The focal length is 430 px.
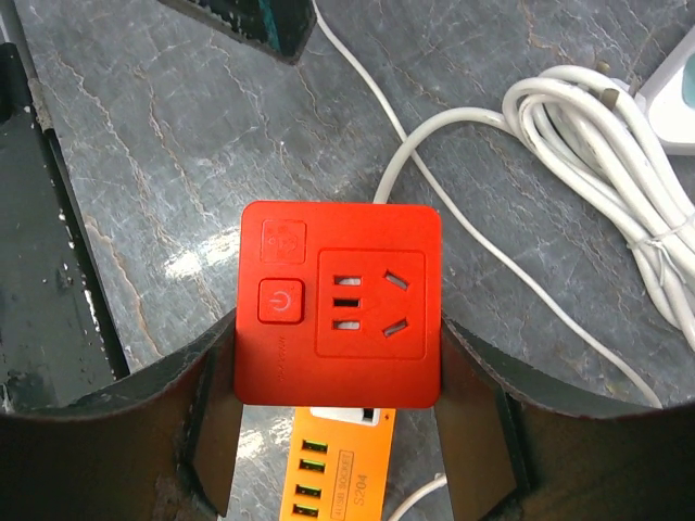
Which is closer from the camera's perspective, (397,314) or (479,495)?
(479,495)

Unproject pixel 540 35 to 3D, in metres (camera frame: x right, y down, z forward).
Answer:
(0.111, -0.129, 0.240)

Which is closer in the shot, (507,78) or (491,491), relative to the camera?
(491,491)

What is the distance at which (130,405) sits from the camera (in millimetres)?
71

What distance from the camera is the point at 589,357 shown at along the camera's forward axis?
0.737 ft

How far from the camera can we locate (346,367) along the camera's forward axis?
0.119 m

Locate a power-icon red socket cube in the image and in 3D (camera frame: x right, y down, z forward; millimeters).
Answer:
(339, 305), at (-2, 13, 123)

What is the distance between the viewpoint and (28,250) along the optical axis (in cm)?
26.2

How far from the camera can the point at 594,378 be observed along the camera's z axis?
22.4cm

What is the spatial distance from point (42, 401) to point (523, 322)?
285 mm

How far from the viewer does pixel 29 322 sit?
25.9 centimetres

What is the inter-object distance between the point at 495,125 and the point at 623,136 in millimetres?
67

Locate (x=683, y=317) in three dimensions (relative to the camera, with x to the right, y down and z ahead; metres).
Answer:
(0.167, 0.028, 0.208)

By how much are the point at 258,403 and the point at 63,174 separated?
0.232 m

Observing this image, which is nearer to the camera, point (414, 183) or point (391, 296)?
point (391, 296)

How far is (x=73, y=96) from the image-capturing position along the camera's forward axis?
270 millimetres

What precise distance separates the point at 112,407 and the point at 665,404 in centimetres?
25.8

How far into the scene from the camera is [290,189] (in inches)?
9.82
